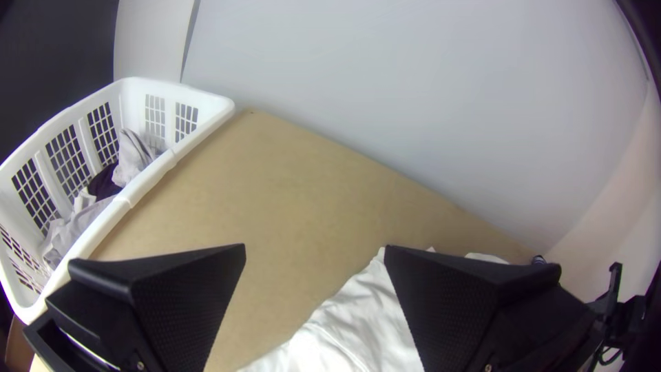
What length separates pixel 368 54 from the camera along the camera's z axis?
0.55 meters

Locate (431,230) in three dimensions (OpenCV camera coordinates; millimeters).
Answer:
(236, 80, 433)

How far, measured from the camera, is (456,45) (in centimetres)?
45.7

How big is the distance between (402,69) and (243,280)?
609 mm

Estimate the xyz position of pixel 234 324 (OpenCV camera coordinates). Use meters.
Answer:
(-0.081, 0.137, 0.207)

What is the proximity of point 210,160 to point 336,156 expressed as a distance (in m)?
0.26

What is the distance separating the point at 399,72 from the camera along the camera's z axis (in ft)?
1.82

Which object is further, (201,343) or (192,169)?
(192,169)

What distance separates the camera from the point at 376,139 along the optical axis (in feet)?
2.27

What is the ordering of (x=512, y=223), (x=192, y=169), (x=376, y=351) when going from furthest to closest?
(x=512, y=223), (x=192, y=169), (x=376, y=351)

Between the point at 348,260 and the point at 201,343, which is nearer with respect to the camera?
the point at 201,343

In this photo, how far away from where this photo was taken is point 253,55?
24.67 inches

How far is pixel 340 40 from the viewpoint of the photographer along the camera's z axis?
54.6cm

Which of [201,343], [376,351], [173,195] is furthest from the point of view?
[173,195]

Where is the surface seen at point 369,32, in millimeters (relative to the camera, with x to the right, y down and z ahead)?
(146, -414, 513)

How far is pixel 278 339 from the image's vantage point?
211mm

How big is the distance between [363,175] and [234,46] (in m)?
0.56

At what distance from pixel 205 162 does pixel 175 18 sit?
70.6 centimetres

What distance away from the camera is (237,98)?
2.376ft

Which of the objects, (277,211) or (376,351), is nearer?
(376,351)

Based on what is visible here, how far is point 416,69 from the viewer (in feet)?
1.75

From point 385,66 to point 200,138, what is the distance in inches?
19.44

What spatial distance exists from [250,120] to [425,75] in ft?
1.54
